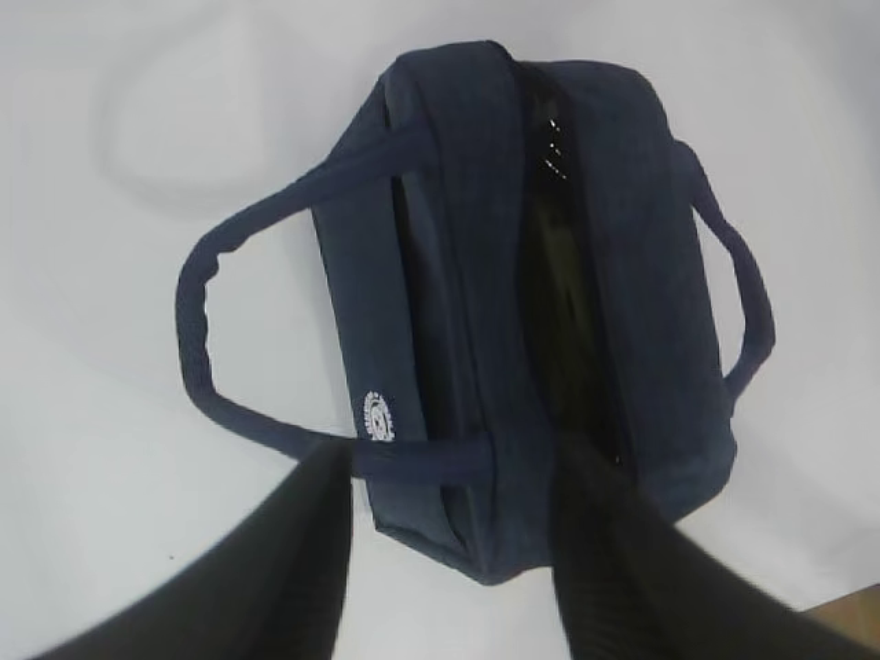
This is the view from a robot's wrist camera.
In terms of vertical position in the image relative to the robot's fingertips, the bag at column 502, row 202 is further up.
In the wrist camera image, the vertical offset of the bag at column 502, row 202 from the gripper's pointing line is 21 mm up.
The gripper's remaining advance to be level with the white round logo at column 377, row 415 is 206 mm.
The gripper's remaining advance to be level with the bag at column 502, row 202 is 155 mm.
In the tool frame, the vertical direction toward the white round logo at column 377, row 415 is down.
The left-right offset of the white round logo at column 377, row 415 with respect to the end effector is 37 mm to the left.
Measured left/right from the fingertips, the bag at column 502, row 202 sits 20 mm to the right.
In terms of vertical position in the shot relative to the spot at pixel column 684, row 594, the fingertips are further up.
